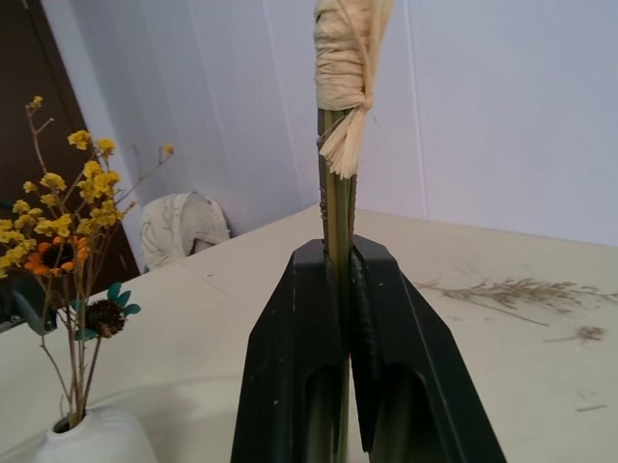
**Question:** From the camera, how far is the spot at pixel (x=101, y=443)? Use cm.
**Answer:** 24.2 centimeters

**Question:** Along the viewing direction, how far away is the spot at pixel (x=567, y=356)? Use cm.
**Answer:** 34.6 centimeters

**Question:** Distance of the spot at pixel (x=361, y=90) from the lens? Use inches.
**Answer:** 2.9 inches

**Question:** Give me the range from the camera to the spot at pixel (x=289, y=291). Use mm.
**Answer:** 71 millimeters

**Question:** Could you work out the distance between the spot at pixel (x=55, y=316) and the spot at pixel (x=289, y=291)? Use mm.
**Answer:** 236 millimeters

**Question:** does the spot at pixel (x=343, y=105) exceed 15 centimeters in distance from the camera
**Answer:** no

